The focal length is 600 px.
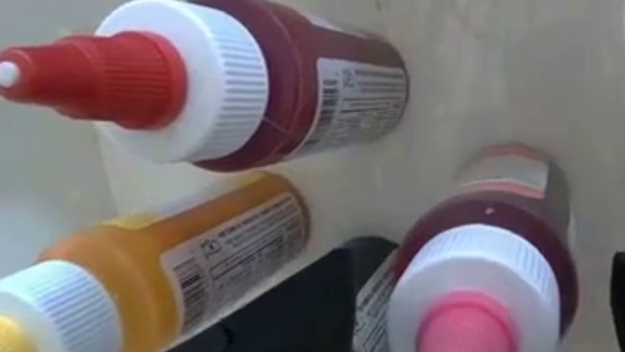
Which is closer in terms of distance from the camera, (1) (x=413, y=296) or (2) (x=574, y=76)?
(1) (x=413, y=296)

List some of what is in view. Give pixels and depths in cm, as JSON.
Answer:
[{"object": "white tub", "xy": [605, 55], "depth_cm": 15.9}]

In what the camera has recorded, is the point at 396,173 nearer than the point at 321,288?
No

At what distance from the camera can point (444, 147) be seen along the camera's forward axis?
0.601ft

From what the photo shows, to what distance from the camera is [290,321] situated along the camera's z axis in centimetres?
7.7

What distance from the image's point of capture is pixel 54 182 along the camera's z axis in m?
0.219

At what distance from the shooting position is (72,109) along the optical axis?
0.285 feet

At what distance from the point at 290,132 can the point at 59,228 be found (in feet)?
0.432

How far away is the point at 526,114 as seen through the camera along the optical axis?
6.73 inches

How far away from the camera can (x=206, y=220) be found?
0.529ft

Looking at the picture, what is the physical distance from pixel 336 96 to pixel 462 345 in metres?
0.066

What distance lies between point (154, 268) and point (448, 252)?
0.244ft

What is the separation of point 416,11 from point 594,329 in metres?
0.114

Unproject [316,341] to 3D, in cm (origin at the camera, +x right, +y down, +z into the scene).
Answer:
(0.1, 2.3, 8.3)

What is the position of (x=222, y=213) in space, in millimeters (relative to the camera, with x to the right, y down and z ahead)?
(-23, 10, 167)

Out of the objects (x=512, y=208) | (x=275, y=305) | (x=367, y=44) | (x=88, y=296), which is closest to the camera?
(x=275, y=305)

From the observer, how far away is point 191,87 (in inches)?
3.87

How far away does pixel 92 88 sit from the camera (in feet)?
0.284
